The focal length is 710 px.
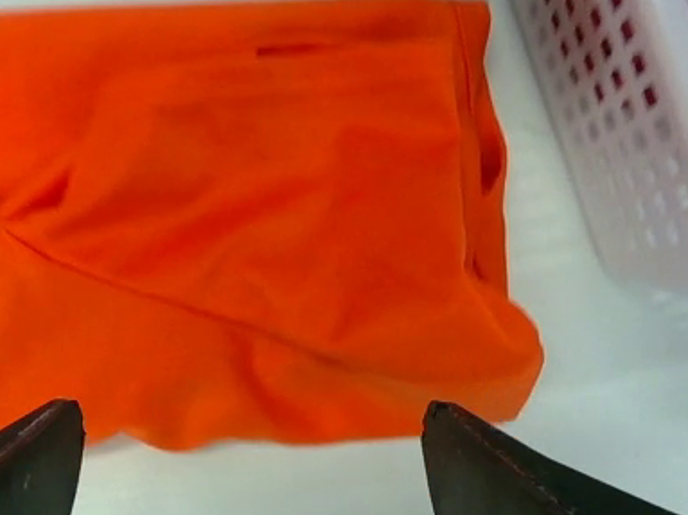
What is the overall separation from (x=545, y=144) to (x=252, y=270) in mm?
147

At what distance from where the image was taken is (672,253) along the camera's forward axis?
0.807ft

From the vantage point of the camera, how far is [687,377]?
0.308 metres

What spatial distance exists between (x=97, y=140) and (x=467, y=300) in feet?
0.402

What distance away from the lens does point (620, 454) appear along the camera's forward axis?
292 mm

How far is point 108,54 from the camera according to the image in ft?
0.813

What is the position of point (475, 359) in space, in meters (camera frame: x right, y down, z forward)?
(0.040, 0.031, 0.221)

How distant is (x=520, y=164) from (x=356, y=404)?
12.6 centimetres

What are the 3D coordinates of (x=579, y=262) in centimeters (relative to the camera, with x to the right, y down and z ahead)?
(9.4, 0.3, 30.1)

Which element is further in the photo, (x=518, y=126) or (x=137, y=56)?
(x=518, y=126)

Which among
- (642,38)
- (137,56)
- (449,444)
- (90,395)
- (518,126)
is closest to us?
(449,444)

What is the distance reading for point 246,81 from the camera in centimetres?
23.4

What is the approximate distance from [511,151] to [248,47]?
116 mm

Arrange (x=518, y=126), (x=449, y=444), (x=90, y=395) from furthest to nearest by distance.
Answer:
1. (x=518, y=126)
2. (x=90, y=395)
3. (x=449, y=444)

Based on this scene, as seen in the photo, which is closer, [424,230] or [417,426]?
[424,230]

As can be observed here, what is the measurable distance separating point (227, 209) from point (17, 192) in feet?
0.219

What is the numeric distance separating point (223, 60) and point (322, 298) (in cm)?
8.3

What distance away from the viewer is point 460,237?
0.751ft

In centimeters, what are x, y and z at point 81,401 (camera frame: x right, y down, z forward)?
(-7.8, 4.3, 20.1)

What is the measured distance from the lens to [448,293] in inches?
8.65

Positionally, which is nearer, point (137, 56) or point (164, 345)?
point (164, 345)

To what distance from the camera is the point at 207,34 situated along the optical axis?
25.5 centimetres

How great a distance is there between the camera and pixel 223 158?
8.95 inches
